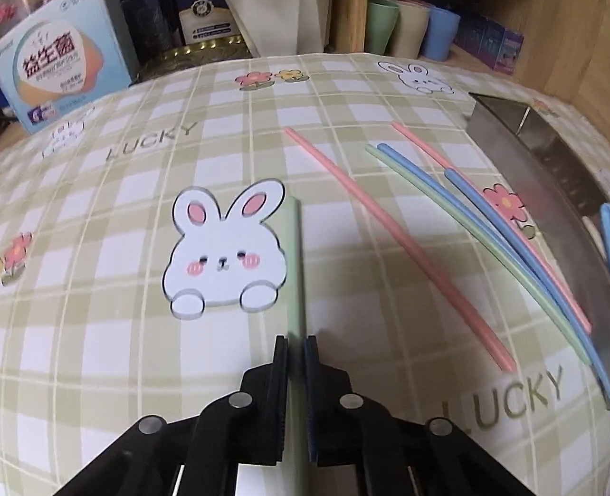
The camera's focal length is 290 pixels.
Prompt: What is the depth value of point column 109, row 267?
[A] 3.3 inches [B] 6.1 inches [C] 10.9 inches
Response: B

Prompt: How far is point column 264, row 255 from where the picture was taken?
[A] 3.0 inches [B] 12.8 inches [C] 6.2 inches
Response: C

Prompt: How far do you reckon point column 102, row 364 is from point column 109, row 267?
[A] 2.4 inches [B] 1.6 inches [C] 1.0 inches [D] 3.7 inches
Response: A

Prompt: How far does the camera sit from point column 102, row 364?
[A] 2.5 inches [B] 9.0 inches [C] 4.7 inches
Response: C

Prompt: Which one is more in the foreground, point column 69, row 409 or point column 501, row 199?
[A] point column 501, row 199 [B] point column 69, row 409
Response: B

